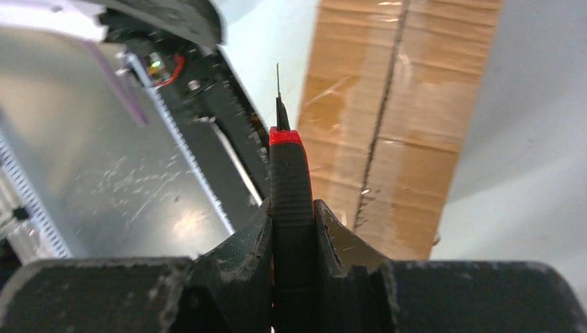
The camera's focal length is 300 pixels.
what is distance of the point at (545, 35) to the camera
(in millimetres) 383
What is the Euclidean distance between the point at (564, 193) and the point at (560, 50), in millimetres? 190
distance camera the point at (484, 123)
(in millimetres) 411
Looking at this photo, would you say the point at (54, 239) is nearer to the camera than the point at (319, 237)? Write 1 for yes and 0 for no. 0
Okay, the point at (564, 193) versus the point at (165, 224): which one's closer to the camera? point at (564, 193)
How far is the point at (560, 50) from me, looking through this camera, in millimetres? 382
